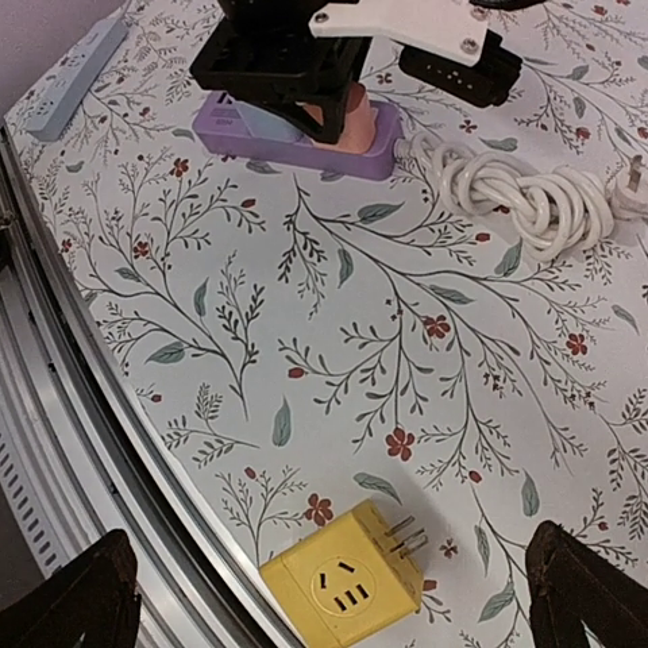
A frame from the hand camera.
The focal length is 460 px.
Q1. How far ahead of the fingertips is the yellow plug, measured along the gripper's pointing direction?
A1. approximately 6.1 cm

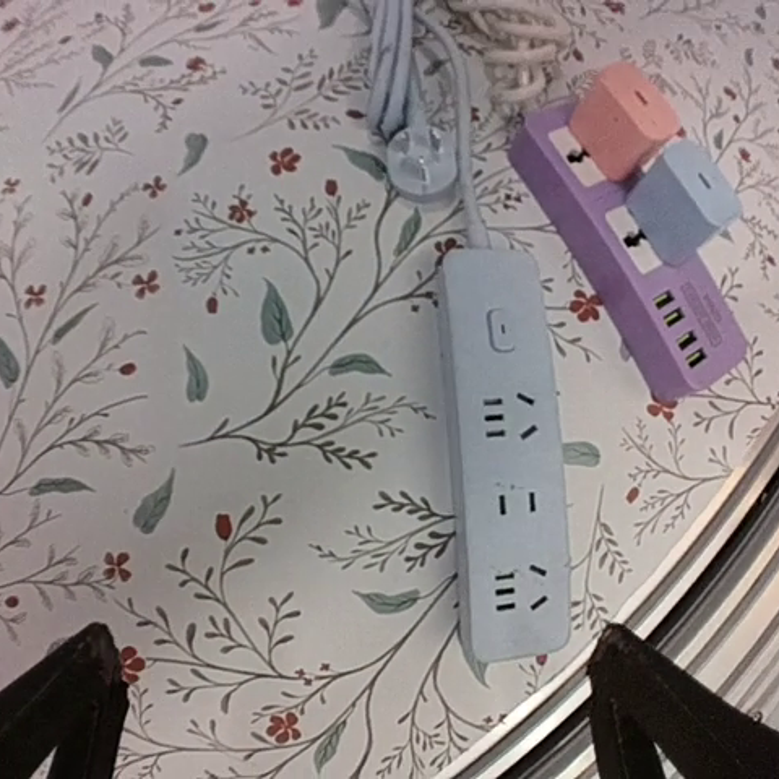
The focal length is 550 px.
Q2. How far ahead of the fingertips is the block at (624,120), measured along the gripper's pointing direction?
A2. approximately 17.3 cm

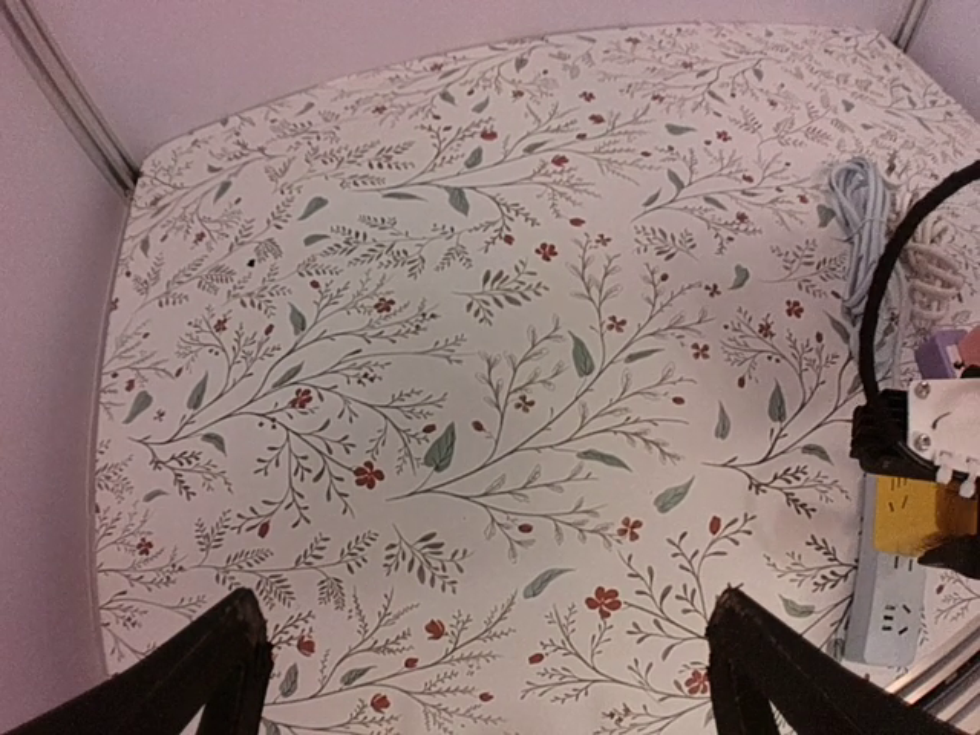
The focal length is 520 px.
Q3. How far ahead of the fingertips is the yellow plug, measured along the gripper's pointing direction?
A3. approximately 8.9 cm

